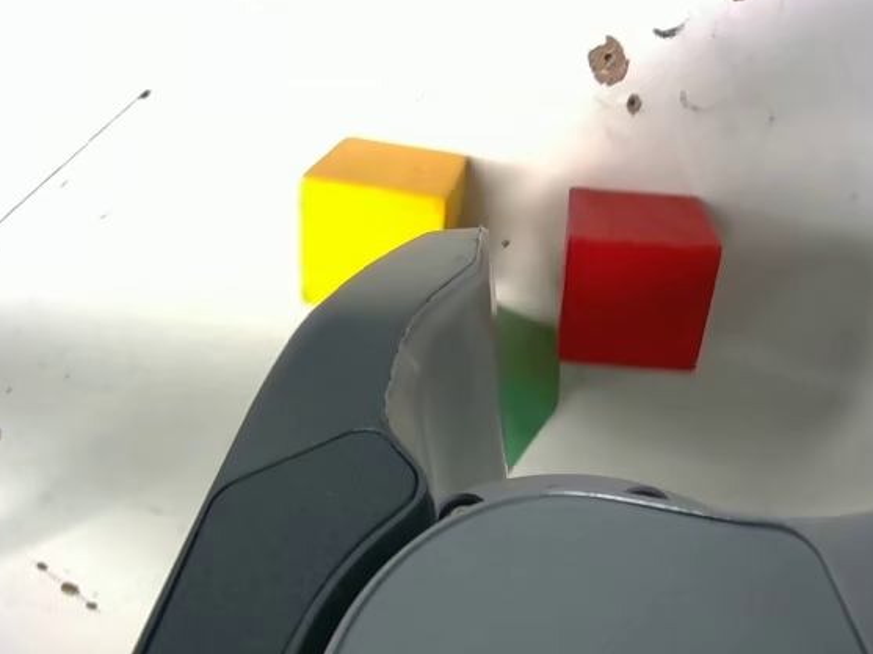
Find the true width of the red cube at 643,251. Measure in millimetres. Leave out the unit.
38
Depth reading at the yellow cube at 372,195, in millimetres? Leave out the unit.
160
